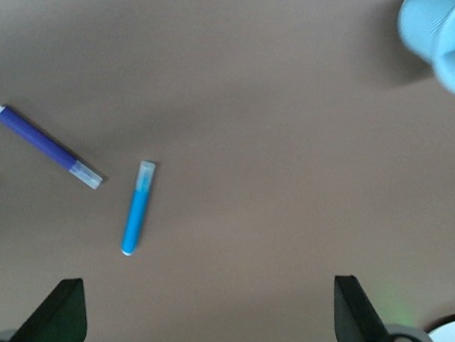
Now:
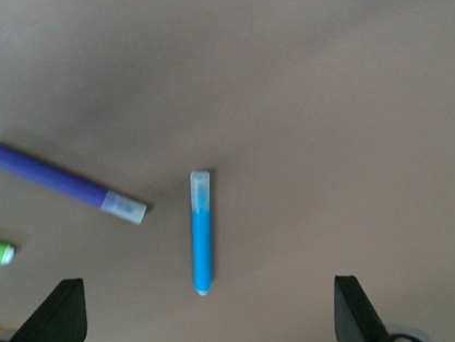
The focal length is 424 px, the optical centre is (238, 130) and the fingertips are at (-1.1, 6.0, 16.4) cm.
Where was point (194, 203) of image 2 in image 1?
[138, 184]
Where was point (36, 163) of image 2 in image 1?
[31, 127]
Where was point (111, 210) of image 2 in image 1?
[76, 174]
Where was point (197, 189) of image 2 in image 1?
[143, 174]
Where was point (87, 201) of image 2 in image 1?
[60, 164]
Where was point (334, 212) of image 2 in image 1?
[238, 213]
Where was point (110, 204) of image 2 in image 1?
[76, 170]
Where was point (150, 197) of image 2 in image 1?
[107, 172]
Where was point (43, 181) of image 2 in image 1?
[33, 141]
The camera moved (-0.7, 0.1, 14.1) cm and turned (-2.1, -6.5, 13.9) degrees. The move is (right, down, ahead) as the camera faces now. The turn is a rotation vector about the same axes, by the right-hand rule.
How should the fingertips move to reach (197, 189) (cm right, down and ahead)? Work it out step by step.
In image 1: (143, 174)
Lens distortion: small
With the camera's turn undone = (143, 174) rotated by (2.1, 6.5, -13.9) degrees = (203, 173)
Disparity in y = 173 - 189 = -16 px
Pixels from centre = 173 - 130 = 43 px
Depth = (focal length * move down - pixels from centre * move ahead) / disparity = (424 * 0.1 - 43 * 14.1) / (-16) = (42.4 - 606.3) / (-16) = -563.9 / (-16) = 35.2 cm
Right of the camera = (x - centre x) * depth / focal length = (197 - 238) * 35.2 / 424 = -3.4 cm
Down from the camera = (y - centre y) * depth / focal length = (189 - 130) * 35.2 / 424 = 4.9 cm
From the fingertips = (right, down, depth) - fingertips = (-3.4, 4.9, 35.2) - (-1.1, 6.0, 16.4) = (-2.3, -1.1, 18.8) cm
Between the fingers? no
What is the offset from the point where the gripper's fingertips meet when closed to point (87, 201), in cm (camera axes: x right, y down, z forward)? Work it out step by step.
In image 1: (60, 164)
Lens distortion: small
With the camera's turn undone = (60, 164) rotated by (2.1, 6.5, -13.9) degrees = (125, 182)
Disparity in x = 125 - 87 = 38 px
Pixels from centre = 125 - 238 = -113 px
Depth = (focal length * move right - pixels from centre * move ahead) / disparity = (424 * (-0.7) - (-113) * 14.1) / 38 = (-296.8 - (-1593.3)) / 38 = 1296.5 / 38 = 34.1 cm
Right of the camera = (x - centre x) * depth / focal length = (87 - 238) * 34.1 / 424 = -12.1 cm
Down from the camera = (y - centre y) * depth / focal length = (201 - 130) * 34.1 / 424 = 5.7 cm
From the fingertips = (right, down, depth) - fingertips = (-12.1, 5.7, 34.1) - (-1.1, 6.0, 16.4) = (-11.0, -0.3, 17.7) cm
Between the fingers? no
